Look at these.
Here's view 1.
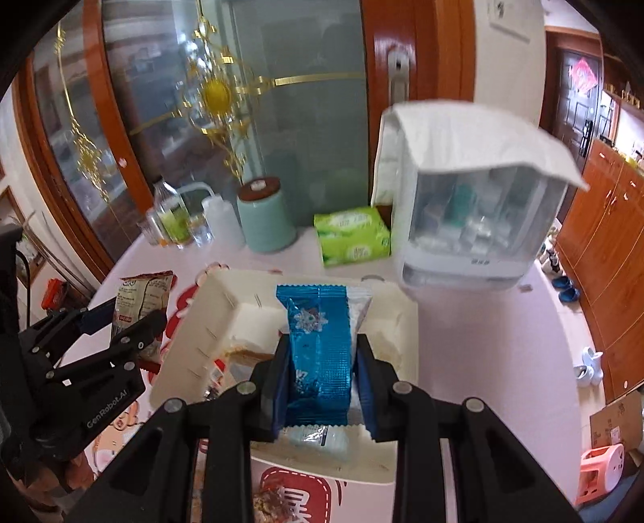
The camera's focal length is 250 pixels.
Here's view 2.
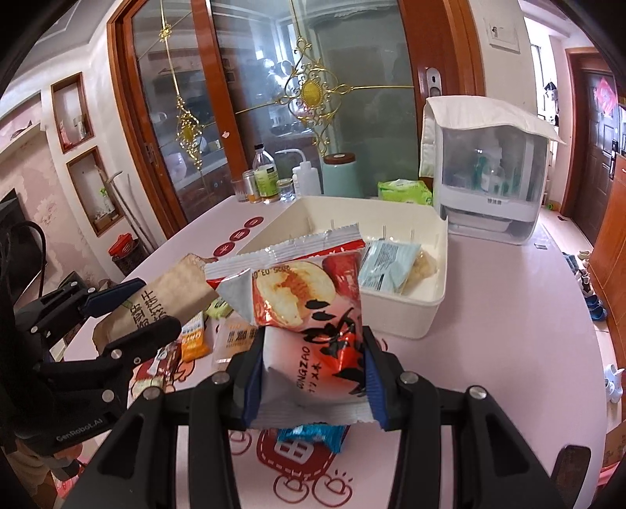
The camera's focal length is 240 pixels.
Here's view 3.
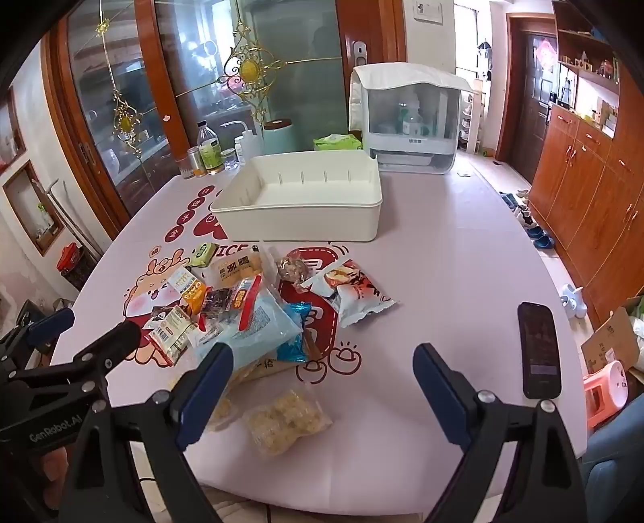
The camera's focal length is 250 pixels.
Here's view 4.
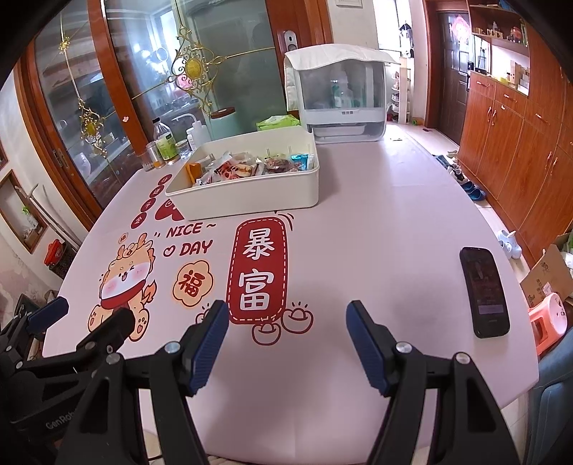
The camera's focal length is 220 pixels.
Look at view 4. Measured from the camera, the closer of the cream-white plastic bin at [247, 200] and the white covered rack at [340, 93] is the cream-white plastic bin.
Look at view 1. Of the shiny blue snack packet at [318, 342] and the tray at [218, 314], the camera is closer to the shiny blue snack packet.
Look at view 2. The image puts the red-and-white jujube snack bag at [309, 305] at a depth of 100 mm.
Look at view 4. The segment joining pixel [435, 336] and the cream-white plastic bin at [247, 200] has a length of 380 mm.
